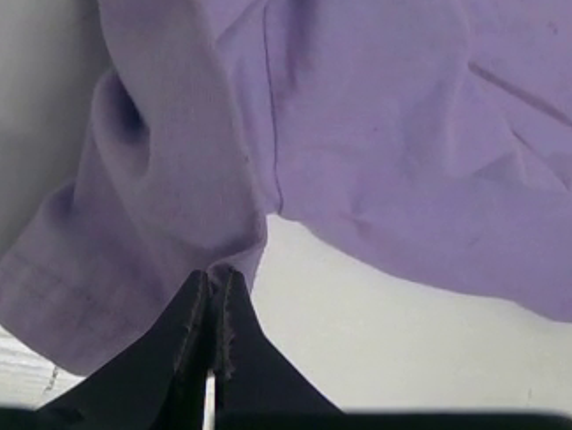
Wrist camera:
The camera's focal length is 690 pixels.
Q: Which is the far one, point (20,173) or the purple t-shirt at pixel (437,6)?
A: As for point (20,173) and the purple t-shirt at pixel (437,6), the farther away is the purple t-shirt at pixel (437,6).
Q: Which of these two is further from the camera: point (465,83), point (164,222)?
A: Seen from the camera, of point (465,83) and point (164,222) the further one is point (465,83).
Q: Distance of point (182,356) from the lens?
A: Point (182,356) lies at roughly 3.8 inches from the camera.
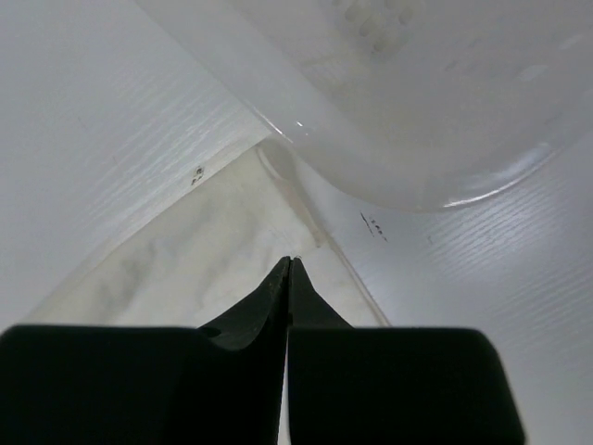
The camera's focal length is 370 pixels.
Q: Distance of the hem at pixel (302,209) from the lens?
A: The hem at pixel (302,209) lies at roughly 7.7 inches from the camera.
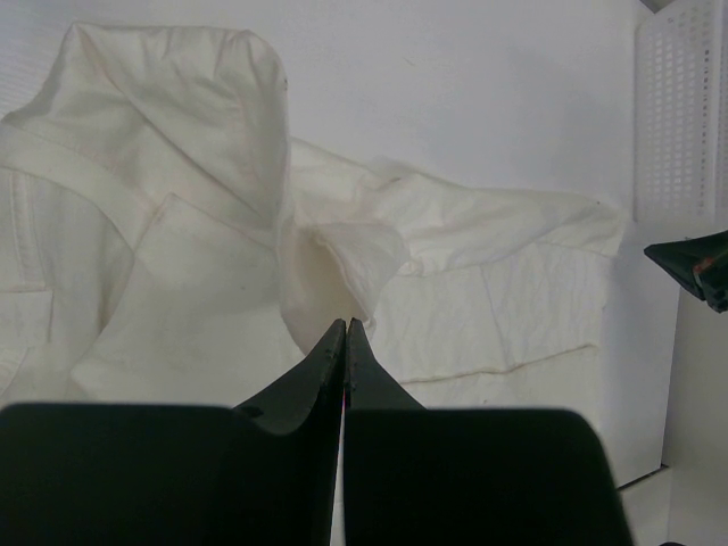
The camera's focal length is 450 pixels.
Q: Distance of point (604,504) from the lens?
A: Point (604,504) lies at roughly 1.2 inches from the camera.
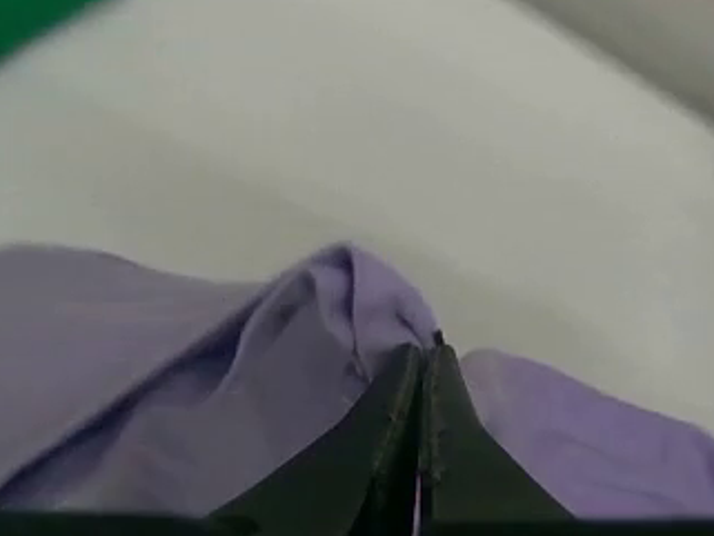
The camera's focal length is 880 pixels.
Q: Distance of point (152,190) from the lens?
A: Point (152,190) lies at roughly 19.6 inches from the camera.
